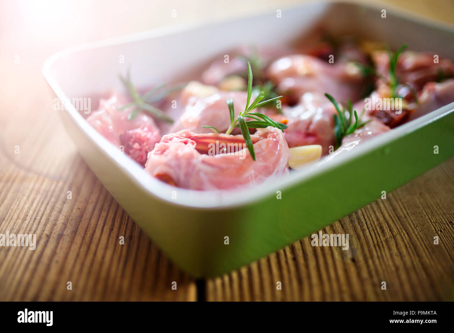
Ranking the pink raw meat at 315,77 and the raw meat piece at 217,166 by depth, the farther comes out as the pink raw meat.
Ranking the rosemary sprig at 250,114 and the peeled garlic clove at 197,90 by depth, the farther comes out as the peeled garlic clove.
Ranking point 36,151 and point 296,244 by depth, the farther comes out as point 36,151.
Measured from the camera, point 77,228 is 34 centimeters away.
